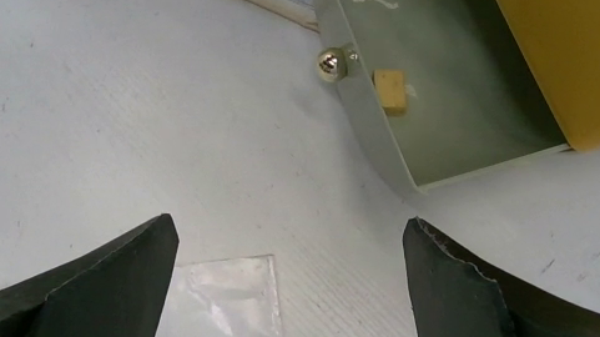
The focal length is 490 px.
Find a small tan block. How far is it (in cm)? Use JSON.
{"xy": [388, 81], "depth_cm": 35.0}
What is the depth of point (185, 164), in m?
0.353
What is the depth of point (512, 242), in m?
0.346
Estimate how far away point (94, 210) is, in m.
0.337
